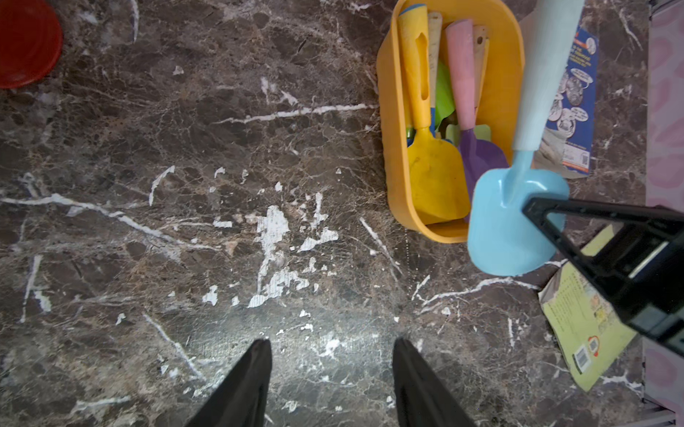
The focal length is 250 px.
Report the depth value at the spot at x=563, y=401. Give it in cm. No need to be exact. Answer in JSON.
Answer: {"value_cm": 39}
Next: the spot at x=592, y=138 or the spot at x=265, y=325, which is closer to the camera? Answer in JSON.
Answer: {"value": "spot at x=265, y=325"}
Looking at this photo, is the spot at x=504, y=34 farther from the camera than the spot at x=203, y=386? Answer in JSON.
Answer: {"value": true}
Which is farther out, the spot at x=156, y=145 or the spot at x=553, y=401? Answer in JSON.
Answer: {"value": "spot at x=553, y=401"}
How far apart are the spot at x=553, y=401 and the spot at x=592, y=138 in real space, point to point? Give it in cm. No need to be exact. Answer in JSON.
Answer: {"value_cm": 39}
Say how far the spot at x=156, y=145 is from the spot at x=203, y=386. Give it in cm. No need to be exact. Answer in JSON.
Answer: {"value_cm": 23}
